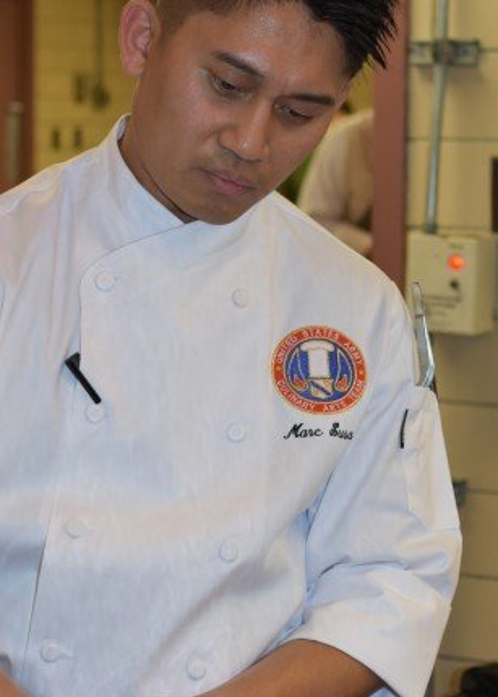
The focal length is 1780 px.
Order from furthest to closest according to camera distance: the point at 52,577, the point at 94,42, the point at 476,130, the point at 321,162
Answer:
the point at 94,42
the point at 321,162
the point at 476,130
the point at 52,577

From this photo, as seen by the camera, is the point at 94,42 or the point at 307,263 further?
the point at 94,42

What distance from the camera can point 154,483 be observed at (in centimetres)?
187

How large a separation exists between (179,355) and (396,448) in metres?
0.26

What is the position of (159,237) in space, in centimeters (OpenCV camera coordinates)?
(-10, -12, 194)

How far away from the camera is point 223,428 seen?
6.24ft

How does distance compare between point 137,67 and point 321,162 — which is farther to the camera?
point 321,162

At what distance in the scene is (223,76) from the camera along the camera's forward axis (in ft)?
5.79

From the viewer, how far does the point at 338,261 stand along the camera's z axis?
2056 millimetres

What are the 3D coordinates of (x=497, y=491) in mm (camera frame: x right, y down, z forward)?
(467, 271, 3373)

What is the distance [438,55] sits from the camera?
11.0 feet

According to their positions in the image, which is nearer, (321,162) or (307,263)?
(307,263)

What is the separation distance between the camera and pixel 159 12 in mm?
1858

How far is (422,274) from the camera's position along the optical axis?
3.30 m

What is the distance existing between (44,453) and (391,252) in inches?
64.9

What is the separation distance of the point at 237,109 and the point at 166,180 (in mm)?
139

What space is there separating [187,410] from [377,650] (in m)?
0.32

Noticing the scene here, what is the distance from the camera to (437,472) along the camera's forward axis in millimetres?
1999

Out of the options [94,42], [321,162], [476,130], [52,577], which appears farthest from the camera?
[94,42]

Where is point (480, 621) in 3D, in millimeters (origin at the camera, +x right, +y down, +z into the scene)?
(441, 520, 3396)

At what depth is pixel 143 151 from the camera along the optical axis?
1.90m

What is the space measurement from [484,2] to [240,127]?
5.55 feet

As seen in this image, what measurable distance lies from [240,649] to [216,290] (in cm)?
39
